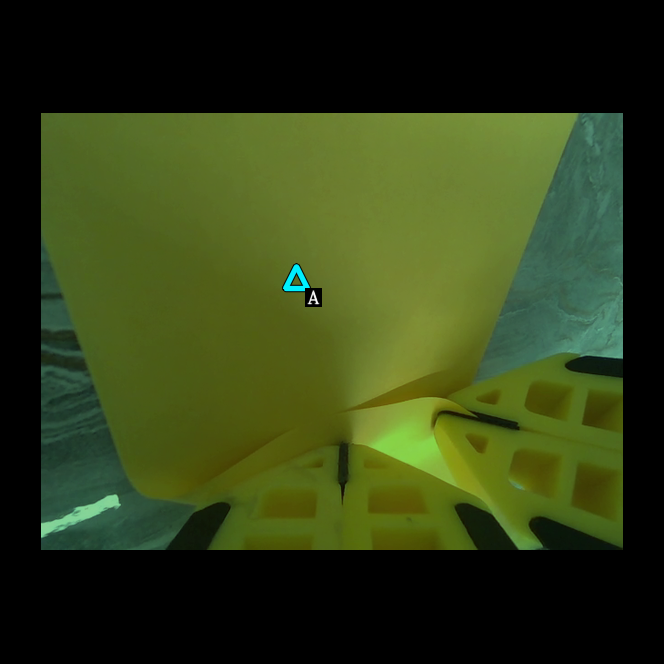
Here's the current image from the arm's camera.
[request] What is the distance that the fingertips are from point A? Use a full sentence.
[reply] The gap from the gripper tips to point A is around 5.5 cm.
